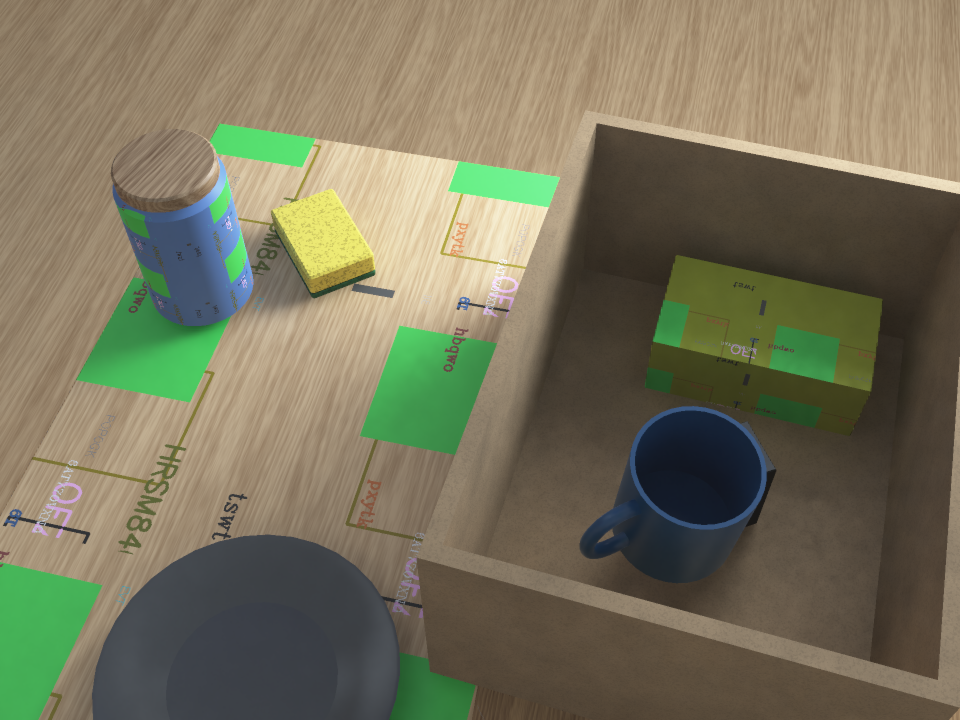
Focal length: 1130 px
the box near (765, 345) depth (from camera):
86.6 cm
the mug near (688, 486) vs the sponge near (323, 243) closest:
the mug
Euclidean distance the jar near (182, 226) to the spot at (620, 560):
41.6 cm
